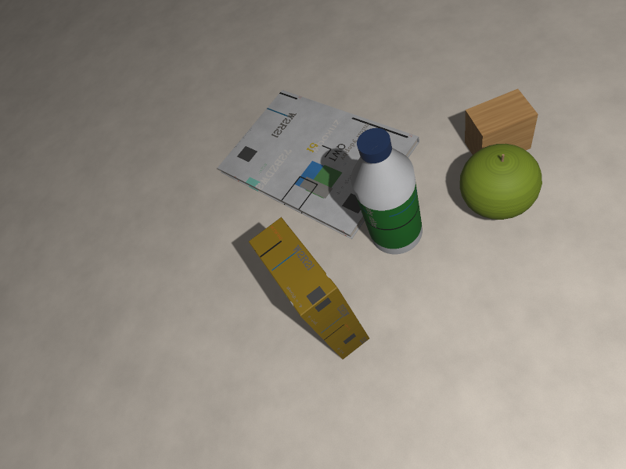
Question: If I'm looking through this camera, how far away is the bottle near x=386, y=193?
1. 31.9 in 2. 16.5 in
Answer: 2. 16.5 in

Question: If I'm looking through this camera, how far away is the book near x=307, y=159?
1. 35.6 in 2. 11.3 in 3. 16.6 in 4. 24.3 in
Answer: 4. 24.3 in

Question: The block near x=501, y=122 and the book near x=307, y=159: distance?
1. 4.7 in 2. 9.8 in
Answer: 2. 9.8 in

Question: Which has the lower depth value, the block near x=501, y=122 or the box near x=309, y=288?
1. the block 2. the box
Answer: 2. the box

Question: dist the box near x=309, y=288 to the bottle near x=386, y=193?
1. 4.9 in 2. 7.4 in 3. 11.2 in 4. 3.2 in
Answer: 1. 4.9 in

